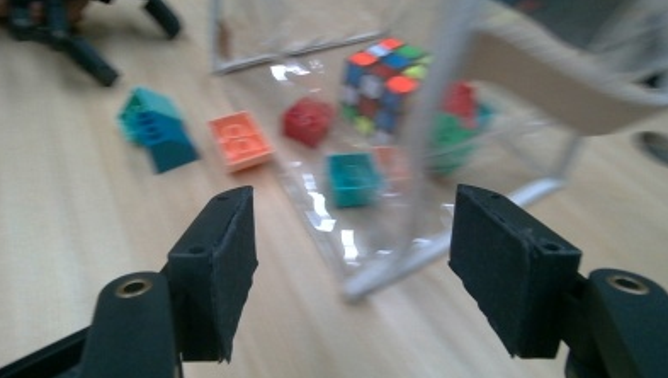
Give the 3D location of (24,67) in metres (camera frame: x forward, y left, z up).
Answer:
(0.314, 0.273, 0.107)

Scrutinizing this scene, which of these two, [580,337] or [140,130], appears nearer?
[580,337]

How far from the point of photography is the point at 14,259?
0.677ft

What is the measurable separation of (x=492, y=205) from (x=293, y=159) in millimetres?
206

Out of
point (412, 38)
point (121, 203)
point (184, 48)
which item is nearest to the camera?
point (121, 203)

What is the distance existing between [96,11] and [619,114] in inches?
18.52

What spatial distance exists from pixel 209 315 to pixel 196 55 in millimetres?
343

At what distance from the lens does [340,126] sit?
0.31 m

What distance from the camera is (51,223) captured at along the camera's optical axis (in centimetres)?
22.3

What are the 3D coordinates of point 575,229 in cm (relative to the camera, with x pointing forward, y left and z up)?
(27.1, -17.4, -2.9)

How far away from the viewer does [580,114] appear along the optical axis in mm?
119

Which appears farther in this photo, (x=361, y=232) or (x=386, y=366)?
(x=361, y=232)

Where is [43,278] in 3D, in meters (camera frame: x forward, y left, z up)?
(0.202, 0.163, -0.050)

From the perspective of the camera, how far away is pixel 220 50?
1.015ft

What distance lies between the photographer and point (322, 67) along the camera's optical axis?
1.192 ft

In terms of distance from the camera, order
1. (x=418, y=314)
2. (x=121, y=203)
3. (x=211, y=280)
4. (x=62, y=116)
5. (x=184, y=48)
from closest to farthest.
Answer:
1. (x=211, y=280)
2. (x=418, y=314)
3. (x=121, y=203)
4. (x=62, y=116)
5. (x=184, y=48)

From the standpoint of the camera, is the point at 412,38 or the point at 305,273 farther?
the point at 412,38

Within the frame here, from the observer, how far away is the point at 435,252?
0.784ft

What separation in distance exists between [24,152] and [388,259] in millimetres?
264

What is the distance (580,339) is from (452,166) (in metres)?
0.23

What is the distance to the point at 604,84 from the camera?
10.5 centimetres

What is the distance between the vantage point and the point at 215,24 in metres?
0.29

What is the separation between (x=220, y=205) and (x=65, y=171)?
228 millimetres
